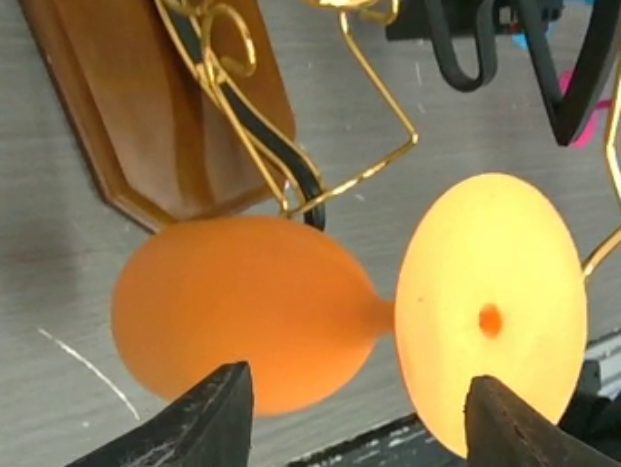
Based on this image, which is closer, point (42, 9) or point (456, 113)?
point (42, 9)

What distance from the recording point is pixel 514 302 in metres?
0.186

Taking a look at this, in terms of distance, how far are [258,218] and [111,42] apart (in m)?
0.177

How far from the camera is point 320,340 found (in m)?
0.236

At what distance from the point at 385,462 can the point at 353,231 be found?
0.182 m

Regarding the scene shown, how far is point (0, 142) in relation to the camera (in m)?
0.374

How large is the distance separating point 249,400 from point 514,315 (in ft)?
0.262

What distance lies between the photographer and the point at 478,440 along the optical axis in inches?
4.86

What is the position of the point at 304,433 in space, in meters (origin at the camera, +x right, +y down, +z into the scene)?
(-0.004, 0.140, 0.489)

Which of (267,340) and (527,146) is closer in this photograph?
(267,340)

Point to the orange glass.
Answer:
[249,311]

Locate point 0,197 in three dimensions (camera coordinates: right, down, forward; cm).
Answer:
(-15.6, -1.7, 37.3)

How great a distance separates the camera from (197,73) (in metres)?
0.401

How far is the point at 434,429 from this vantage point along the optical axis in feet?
0.535

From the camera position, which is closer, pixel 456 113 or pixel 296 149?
pixel 296 149

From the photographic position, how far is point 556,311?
191mm

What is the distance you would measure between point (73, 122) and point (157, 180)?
52 mm

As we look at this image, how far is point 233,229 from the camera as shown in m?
0.262
